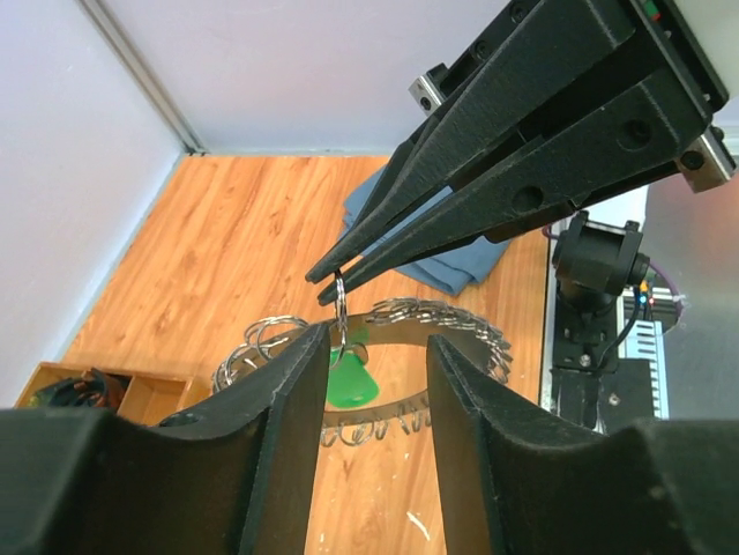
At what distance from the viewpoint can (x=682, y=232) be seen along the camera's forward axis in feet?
1.932

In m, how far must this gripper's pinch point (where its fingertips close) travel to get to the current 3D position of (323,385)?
0.024

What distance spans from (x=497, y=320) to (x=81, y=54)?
30.48 inches

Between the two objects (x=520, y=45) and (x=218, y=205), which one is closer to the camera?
(x=520, y=45)

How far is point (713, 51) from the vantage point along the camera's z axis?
11.2 centimetres

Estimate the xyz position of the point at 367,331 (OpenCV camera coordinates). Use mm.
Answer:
(-4, 20, 182)

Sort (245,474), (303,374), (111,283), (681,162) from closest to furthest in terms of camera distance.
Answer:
(245,474) → (303,374) → (681,162) → (111,283)

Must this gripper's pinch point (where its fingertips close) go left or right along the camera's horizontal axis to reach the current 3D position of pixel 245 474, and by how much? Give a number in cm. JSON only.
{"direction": "left", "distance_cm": 1.7}

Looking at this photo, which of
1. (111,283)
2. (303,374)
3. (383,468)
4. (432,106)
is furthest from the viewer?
(111,283)

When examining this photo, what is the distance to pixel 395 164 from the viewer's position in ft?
0.613

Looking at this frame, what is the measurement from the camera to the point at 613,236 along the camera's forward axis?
0.438 metres

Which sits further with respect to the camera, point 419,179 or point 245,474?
point 419,179

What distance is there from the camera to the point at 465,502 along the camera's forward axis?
0.077 m

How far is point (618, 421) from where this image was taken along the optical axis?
48.3 cm

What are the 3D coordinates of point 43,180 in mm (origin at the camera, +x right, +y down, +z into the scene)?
(-511, -154, 683)

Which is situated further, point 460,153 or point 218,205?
point 218,205

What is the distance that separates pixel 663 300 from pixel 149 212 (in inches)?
33.58

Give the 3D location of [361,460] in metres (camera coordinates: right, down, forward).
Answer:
(-0.017, 0.208, 0.522)

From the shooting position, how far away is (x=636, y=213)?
44.0 cm

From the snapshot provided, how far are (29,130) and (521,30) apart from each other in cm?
79.0

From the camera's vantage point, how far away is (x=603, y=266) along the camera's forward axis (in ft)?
1.444

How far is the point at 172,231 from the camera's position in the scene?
0.803 m

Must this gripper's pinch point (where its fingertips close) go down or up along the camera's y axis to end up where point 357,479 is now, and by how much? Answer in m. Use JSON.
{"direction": "down", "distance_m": 0.207}

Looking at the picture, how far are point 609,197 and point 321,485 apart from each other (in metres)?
0.468

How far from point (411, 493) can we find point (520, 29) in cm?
47.8

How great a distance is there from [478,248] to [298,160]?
399 mm

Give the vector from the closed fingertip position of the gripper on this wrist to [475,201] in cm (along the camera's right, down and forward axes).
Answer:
(3.1, -4.3, -1.0)
